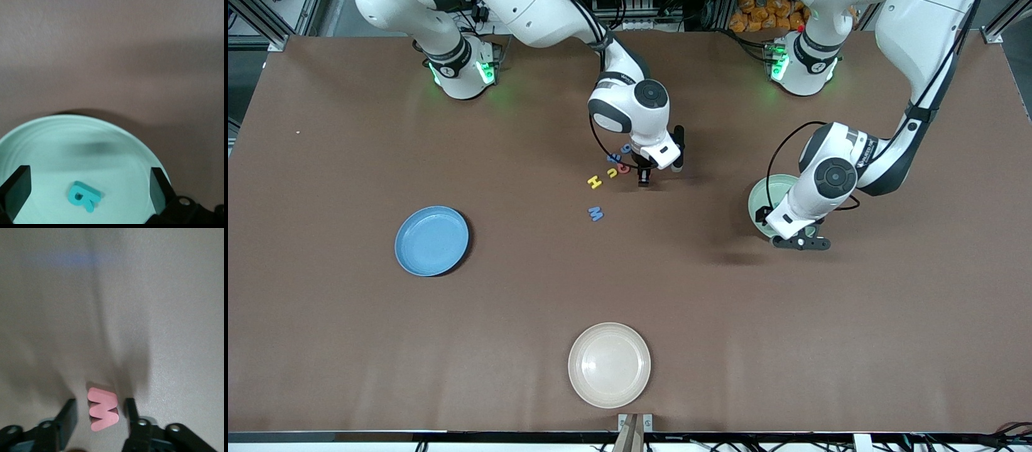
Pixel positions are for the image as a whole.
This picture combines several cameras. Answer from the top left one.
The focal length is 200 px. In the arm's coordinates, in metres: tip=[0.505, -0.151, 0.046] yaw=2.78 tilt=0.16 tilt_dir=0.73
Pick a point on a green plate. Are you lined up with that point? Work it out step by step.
Green plate: pixel (39, 150)
Where the gripper would land: (97, 149)
Gap right in the picture: about -0.062 m
Gap up in the picture: about -0.003 m
Picture right, in the arm's axes = (cos(yaw), sin(yaw)) = (cos(2.78), sin(2.78)) = (-0.935, 0.354)
Picture up, in the arm's axes = (-sin(yaw), cos(yaw)) = (-0.354, -0.935)
Move = gap right * picture right + gap up * picture up = -0.062 * (-0.935, 0.354) + (-0.003) * (-0.354, -0.935) = (0.059, -0.019) m
New position = tip + move = (0.505, -0.151) + (0.059, -0.019) = (0.564, -0.170) m
Distance to move = sqrt(0.059^2 + (-0.019)^2) = 0.062 m
Lined up (within 0.02 m)? 0.062 >= 0.02, so no
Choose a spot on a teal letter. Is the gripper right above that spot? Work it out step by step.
Teal letter: pixel (83, 196)
Where the gripper would land: (97, 149)
Gap right in the picture: about -0.014 m
Gap up in the picture: about -0.052 m
Picture right, in the arm's axes = (cos(yaw), sin(yaw)) = (cos(2.78), sin(2.78)) = (-0.935, 0.354)
Picture up, in the arm's axes = (-sin(yaw), cos(yaw)) = (-0.354, -0.935)
Move = gap right * picture right + gap up * picture up = -0.014 * (-0.935, 0.354) + (-0.052) * (-0.354, -0.935) = (0.031, 0.044) m
New position = tip + move = (0.505, -0.151) + (0.031, 0.044) = (0.536, -0.107) m
Distance to move = sqrt(0.031^2 + 0.044^2) = 0.054 m
Lined up (within 0.02 m)? 0.054 >= 0.02, so no
